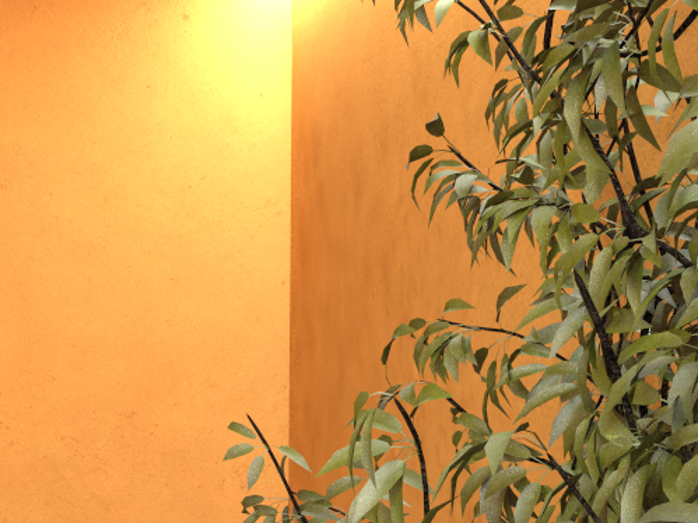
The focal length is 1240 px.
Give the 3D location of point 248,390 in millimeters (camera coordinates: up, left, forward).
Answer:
(-500, 389, 4782)

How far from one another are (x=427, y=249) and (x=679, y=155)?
7.09 ft

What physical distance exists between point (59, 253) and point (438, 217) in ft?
7.05

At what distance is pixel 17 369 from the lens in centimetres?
459

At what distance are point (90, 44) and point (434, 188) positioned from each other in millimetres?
2169

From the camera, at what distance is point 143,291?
469cm

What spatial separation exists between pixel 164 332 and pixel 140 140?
2.39ft

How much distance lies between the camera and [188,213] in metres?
4.73

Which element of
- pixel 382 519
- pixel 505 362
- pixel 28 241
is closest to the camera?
pixel 382 519

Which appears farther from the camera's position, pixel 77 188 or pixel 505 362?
pixel 77 188

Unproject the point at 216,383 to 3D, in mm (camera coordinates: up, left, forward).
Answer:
(-470, 510, 4755)

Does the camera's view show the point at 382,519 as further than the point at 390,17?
No

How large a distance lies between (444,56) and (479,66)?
26cm

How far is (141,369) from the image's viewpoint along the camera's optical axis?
469 centimetres

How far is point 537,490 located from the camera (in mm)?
1418

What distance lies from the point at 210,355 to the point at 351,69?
144 centimetres

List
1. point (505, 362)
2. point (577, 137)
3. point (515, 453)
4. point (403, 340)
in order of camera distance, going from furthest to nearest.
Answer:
point (403, 340)
point (505, 362)
point (515, 453)
point (577, 137)

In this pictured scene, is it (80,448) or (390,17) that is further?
(80,448)

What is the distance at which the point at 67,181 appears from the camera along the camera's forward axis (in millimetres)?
4636

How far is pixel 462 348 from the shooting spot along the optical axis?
1.73m

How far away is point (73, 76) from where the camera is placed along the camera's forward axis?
15.2 ft

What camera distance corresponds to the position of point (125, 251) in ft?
15.3

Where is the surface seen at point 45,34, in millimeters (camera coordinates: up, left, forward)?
(841, 1124, 4620)
